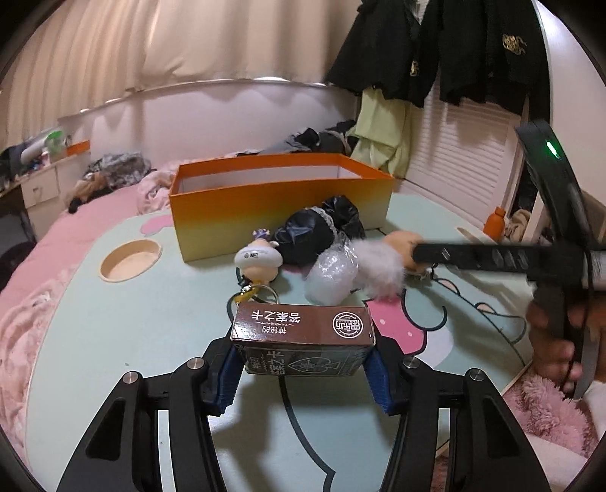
Q1. Calculate the distance from point (348, 130) to the brown card pack at (303, 333). Answer in centimeters. No need to be exact.
A1. 143

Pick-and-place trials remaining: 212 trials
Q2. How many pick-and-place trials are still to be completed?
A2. 212 trials

Q3. How far off is point (235, 372) from whoever took this picture, in centimeters? No need to be exact.
A3. 9

Q4. Does the orange box at (280, 204) lie beyond 40 cm of the camera?
A4. no

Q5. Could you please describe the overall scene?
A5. A black gripper holds a small brown box with pale printed lettering above a light-coloured table decorated with cartoon artwork. Behind it are an open orange box, a small figure and several bundled items, while a hand grips a black device at the right. The background shows pink bedding, pale curtains and dark garments hanging near a white louvred door.

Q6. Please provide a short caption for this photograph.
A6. Gripper holding a small brown box

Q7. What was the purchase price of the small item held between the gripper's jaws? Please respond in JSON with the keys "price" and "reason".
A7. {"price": null, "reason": "The price cannot be determined from the photo."}

